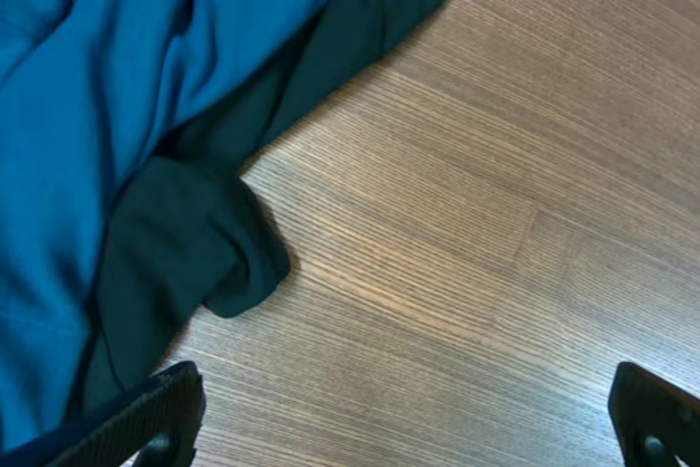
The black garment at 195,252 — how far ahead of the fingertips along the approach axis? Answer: approximately 0.096 m
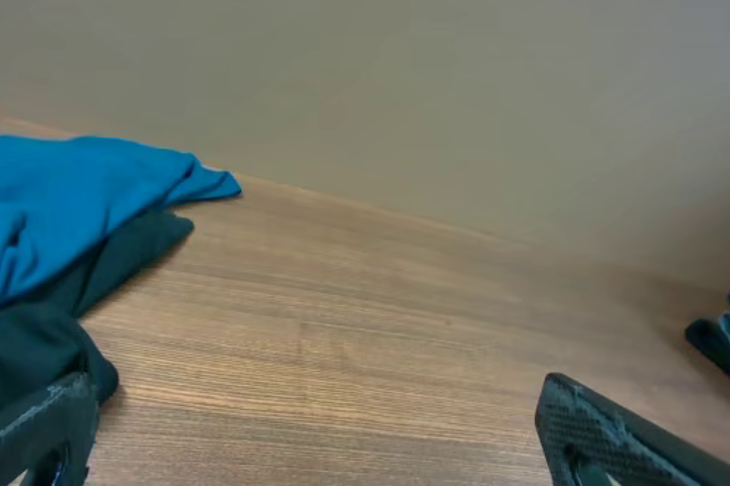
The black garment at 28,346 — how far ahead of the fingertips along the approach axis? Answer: approximately 0.123 m
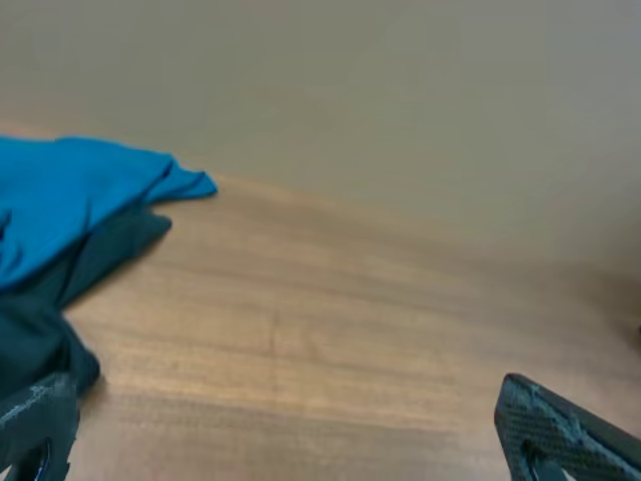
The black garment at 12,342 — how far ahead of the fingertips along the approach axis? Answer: approximately 0.120 m
